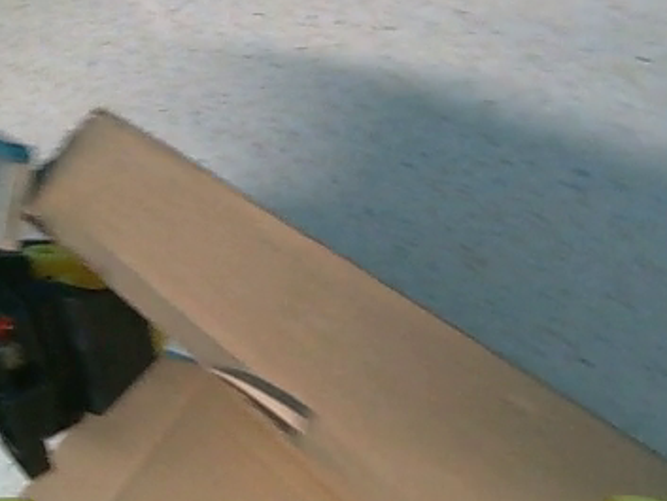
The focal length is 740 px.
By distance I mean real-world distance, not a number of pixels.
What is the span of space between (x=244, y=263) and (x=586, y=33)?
266 mm

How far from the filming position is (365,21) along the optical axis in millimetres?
467

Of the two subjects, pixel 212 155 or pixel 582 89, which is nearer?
pixel 582 89

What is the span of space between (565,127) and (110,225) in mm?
241

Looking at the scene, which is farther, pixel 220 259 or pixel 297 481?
pixel 297 481

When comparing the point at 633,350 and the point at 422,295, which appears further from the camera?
the point at 422,295

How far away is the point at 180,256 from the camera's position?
0.235 m

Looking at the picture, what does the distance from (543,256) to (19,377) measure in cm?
23.8

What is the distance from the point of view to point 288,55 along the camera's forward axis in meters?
0.481

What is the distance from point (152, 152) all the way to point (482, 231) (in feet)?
0.601

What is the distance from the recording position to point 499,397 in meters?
0.184

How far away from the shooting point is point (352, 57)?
0.459 m

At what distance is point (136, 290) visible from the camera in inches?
9.44

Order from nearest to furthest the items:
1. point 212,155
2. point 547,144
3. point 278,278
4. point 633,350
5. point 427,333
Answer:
1. point 427,333
2. point 278,278
3. point 633,350
4. point 547,144
5. point 212,155

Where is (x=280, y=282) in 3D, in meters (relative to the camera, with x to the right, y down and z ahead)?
(-0.016, 0.009, 0.219)

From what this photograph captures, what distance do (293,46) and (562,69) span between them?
0.174 metres

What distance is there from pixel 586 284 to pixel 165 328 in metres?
0.202

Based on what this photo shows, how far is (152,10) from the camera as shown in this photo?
0.560 metres

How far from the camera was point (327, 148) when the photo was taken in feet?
1.432

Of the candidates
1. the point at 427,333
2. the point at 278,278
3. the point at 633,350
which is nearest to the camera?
the point at 427,333

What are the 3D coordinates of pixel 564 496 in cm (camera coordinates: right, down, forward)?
(5.3, 5.6, 17.0)

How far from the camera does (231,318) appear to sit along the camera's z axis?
0.719 ft

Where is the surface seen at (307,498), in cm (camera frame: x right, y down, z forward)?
(-1.3, 11.8, 35.2)
